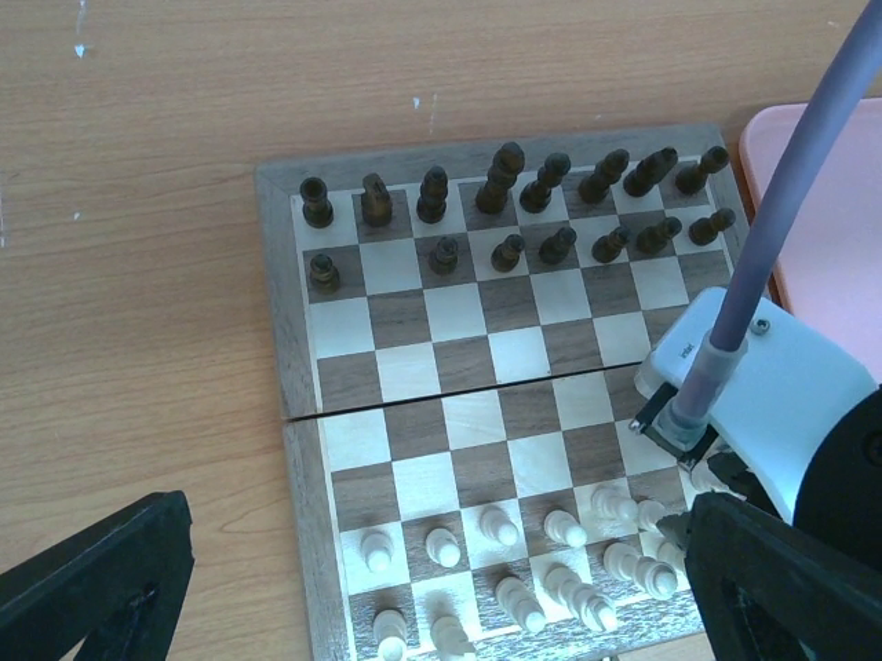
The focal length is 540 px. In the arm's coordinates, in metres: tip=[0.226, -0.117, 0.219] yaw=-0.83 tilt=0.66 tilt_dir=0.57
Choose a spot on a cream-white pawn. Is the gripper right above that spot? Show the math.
Cream-white pawn: at (651, 574)
Going straight down, the gripper lands at: (392, 478)
Offset right in the picture ≈ 0.112 m
Offset up in the picture ≈ -0.040 m
Picture right, in the arm's axes = (cos(yaw), sin(yaw)) = (cos(-0.83), sin(-0.83)) = (0.675, -0.738)
Picture up, in the arm's axes = (-sin(yaw), cos(yaw)) = (0.738, 0.675)
Move = offset right × picture right + offset up × picture up = 0.112 × (0.675, -0.738) + (-0.040) × (0.738, 0.675) = (0.046, -0.110) m
New position = tip + move = (0.226, -0.117) + (0.046, -0.110) = (0.272, -0.227) m
Length of the move = √(0.046² + (-0.110)²) = 0.119 m
Lined up (within 0.02 m)? 0.119 ≥ 0.02, so no
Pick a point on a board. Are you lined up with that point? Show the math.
Board: at (470, 391)
Going straight down, the gripper lands at: (392, 478)
Offset right in the picture ≈ 0.040 m
Offset up in the picture ≈ 0.044 m
Picture right, in the arm's axes = (cos(yaw), sin(yaw)) = (cos(-0.83), sin(-0.83)) = (0.675, -0.738)
Picture up, in the arm's axes = (-sin(yaw), cos(yaw)) = (0.738, 0.675)
Move = offset right × picture right + offset up × picture up = 0.040 × (0.675, -0.738) + 0.044 × (0.738, 0.675) = (0.059, 0.000) m
New position = tip + move = (0.226, -0.117) + (0.059, 0.000) = (0.285, -0.117) m
Length of the move = √(0.059² + 0.000²) = 0.059 m
Lined up (within 0.02 m)? 0.059 ≥ 0.02, so no
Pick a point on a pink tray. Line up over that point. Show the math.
Pink tray: at (828, 271)
Going straight down, the gripper lands at: (392, 478)
Offset right in the picture ≈ 0.286 m
Offset up in the picture ≈ 0.129 m
Picture right, in the arm's axes = (cos(yaw), sin(yaw)) = (cos(-0.83), sin(-0.83)) = (0.675, -0.738)
Picture up, in the arm's axes = (-sin(yaw), cos(yaw)) = (0.738, 0.675)
Move = offset right × picture right + offset up × picture up = 0.286 × (0.675, -0.738) + 0.129 × (0.738, 0.675) = (0.288, -0.124) m
New position = tip + move = (0.226, -0.117) + (0.288, -0.124) = (0.514, -0.241) m
Length of the move = √(0.288² + (-0.124)²) = 0.314 m
Already lined up (within 0.02 m)? 0.314 ≥ 0.02, so no
